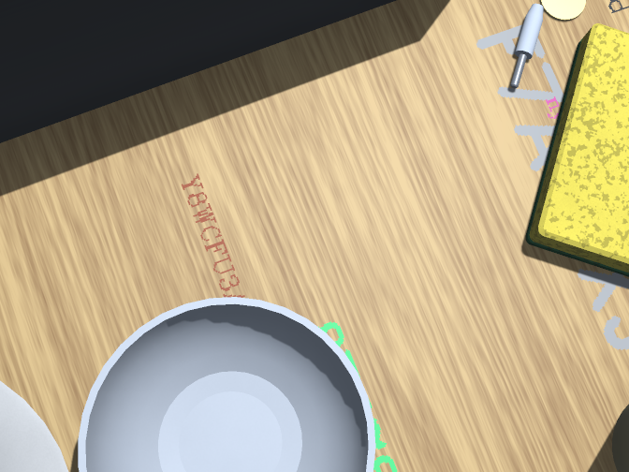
(1) What depth would a depth sensor at the camera report for the plug at [527, 40]?
A. 99 cm
B. 49 cm
Solution: B
(2) distance from camera to the spot at pixel [154, 84]?
A. 47 cm
B. 195 cm
C. 96 cm
Solution: A
(3) Please determine whether the spot at pixel [186, 328] is closer to the camera than the spot at pixel [535, 22].
A. No
B. Yes
Solution: B
(4) need distance the spot at pixel [203, 338] to the plug at [527, 40]
A. 100 cm
B. 47 cm
C. 22 cm
D. 216 cm
Solution: C
